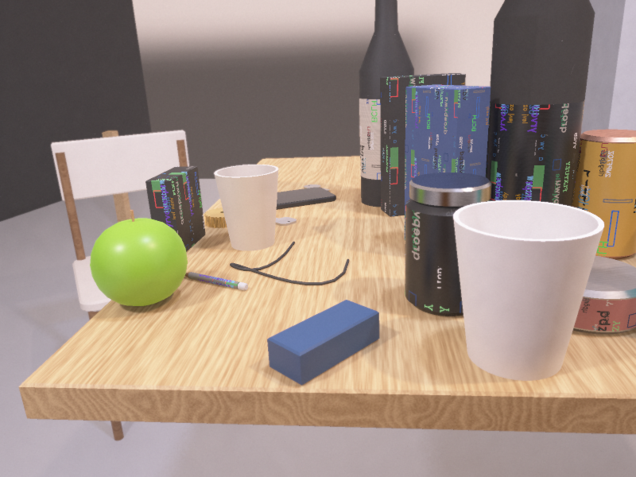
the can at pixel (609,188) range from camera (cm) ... 50.1
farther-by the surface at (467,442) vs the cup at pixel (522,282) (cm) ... 119.3
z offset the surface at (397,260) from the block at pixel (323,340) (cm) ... 19.9
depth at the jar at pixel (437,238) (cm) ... 40.2
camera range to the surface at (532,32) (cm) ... 46.5
